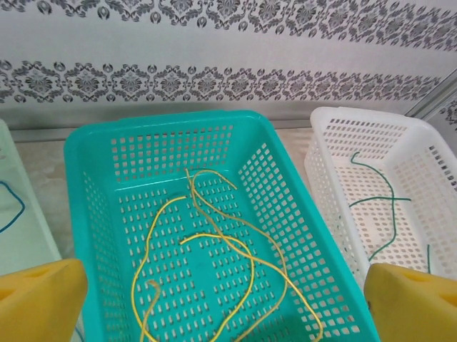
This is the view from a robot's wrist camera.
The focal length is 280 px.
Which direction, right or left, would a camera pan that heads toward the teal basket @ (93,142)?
left
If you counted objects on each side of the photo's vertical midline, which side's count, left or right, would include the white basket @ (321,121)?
right
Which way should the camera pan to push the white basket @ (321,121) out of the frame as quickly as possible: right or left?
left
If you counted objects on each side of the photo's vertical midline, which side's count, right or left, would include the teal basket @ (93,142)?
left
